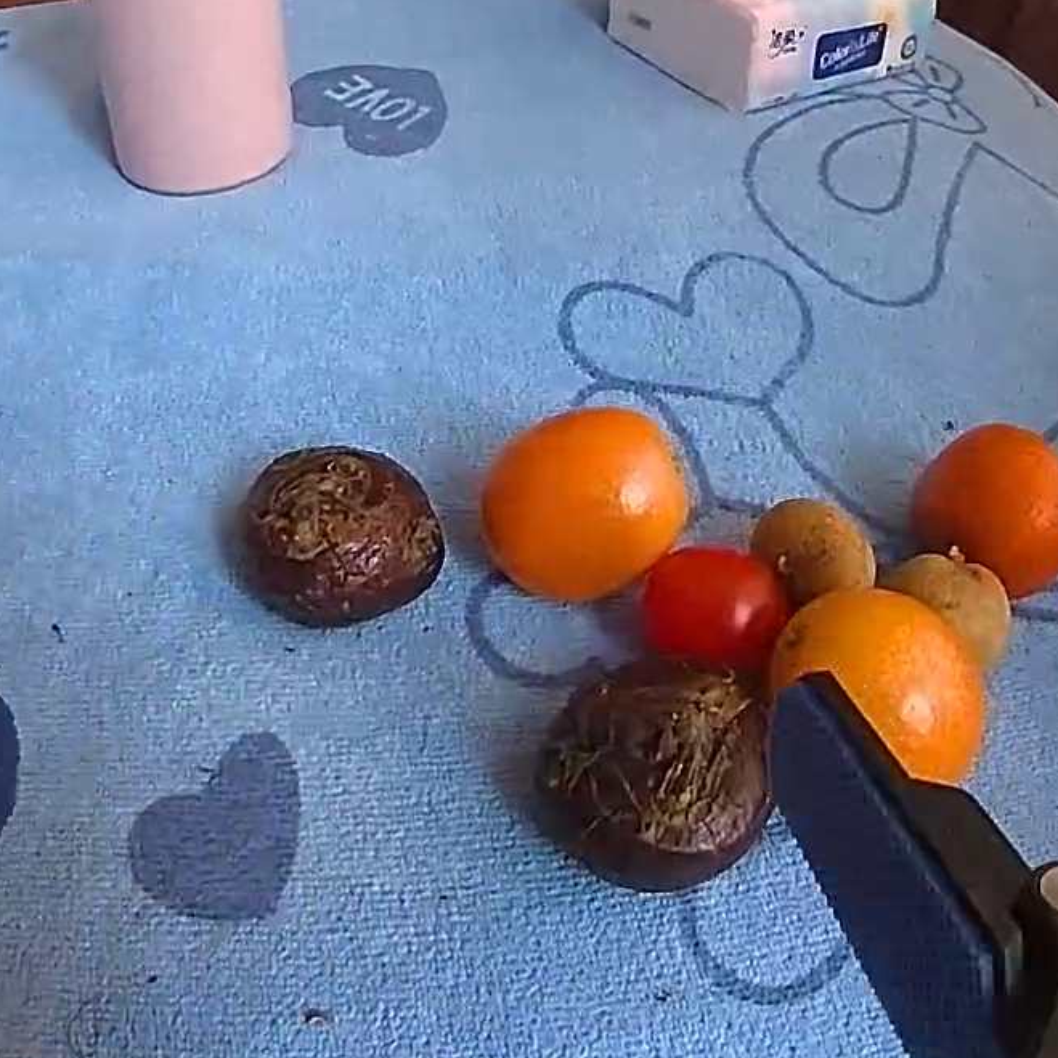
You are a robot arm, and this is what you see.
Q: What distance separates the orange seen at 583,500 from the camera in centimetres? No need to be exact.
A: The depth at the orange seen at 583,500 is 18cm.
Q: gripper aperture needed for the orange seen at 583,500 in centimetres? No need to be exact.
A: The orange seen at 583,500 measures 4cm across.
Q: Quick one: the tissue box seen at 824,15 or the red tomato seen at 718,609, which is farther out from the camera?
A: As for the red tomato seen at 718,609 and the tissue box seen at 824,15, the farther away is the tissue box.
